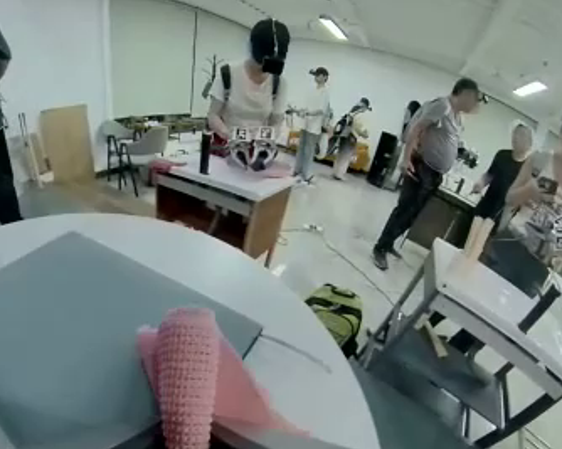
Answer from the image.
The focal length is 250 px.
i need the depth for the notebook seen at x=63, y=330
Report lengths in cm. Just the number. 11.0
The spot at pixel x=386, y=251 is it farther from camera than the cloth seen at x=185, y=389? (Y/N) Y
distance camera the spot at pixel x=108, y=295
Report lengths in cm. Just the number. 15.0
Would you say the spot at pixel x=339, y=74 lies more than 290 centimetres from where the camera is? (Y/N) Y
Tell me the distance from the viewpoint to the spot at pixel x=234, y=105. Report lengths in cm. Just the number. 134.5
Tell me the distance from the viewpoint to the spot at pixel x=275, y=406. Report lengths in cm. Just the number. 12.6
